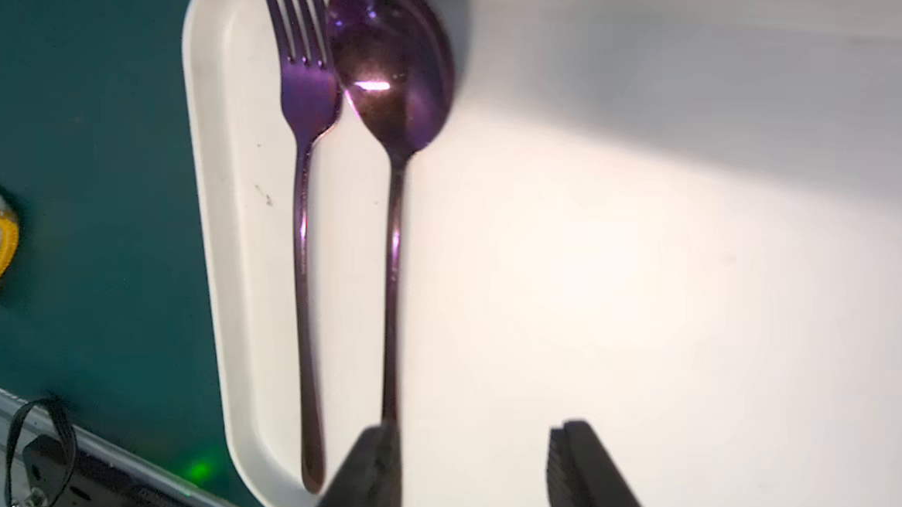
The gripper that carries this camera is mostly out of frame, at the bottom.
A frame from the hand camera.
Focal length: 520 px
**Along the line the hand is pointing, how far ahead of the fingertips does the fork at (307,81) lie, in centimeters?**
Approximately 10.0 centimeters.

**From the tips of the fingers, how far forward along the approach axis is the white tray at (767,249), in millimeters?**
Approximately 56 millimeters.

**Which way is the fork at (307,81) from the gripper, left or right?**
Left.

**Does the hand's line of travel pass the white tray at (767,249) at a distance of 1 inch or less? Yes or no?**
No.

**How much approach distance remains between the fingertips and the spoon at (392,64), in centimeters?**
Approximately 8.3 centimeters.

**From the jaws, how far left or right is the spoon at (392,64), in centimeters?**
2.5 centimeters to the left.

